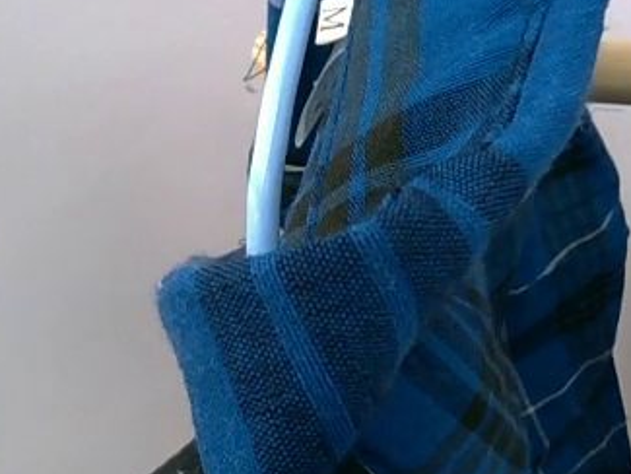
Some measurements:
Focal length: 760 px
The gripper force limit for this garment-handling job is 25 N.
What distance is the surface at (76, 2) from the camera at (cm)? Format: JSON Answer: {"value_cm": 58.0}
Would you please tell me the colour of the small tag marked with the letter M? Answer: The small tag is white.
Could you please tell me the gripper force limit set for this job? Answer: The gripper force limit is 25 N.
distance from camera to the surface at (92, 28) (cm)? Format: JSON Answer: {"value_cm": 59.2}
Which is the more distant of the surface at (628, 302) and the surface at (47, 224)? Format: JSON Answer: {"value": "surface at (628, 302)"}
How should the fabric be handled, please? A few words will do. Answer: Grip gently, avoid pulling threads.
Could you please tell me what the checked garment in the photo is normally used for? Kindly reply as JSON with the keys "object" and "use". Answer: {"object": "checked garment", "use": "worn as clothing"}
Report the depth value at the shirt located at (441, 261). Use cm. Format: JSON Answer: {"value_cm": 8.8}
